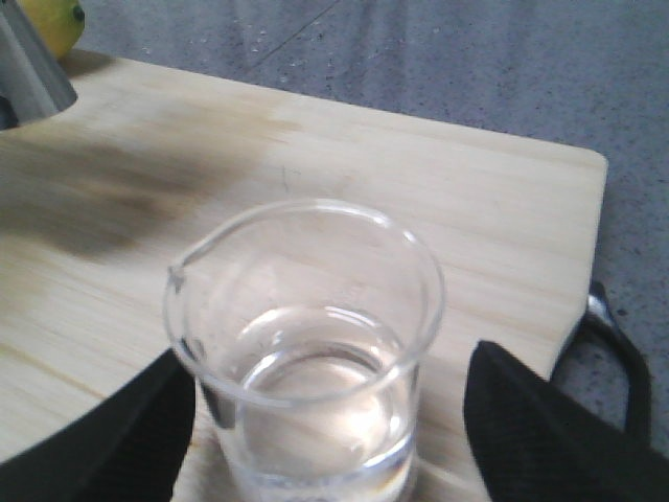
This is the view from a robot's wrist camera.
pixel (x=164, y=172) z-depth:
22 cm
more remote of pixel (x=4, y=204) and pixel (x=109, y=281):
pixel (x=4, y=204)
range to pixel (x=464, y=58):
36 cm
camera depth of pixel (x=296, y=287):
16 cm
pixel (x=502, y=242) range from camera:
18 cm
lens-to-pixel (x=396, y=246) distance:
18 cm
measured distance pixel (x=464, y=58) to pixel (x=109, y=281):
29 cm
